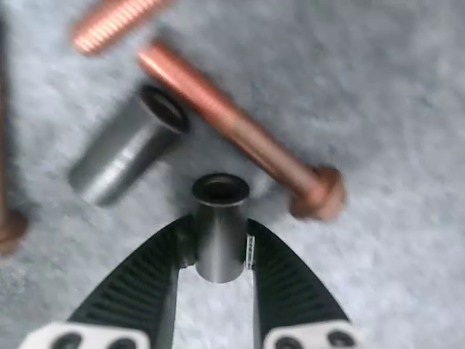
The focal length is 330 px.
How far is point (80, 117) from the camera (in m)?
0.096
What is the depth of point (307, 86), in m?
0.096
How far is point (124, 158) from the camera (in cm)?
8.8
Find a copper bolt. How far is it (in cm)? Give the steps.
Pixel: (317, 187)
Opposite edges: (140, 64), (339, 210)
Size in pixels = sqrt((339 - 140)^2 + (210 - 64)^2) = 247 px
Physical size ≈ 7.1 cm
Distance from the camera = focal length * physical size / size in pixels = 330 * 7.1 / 247 = 9.5 cm
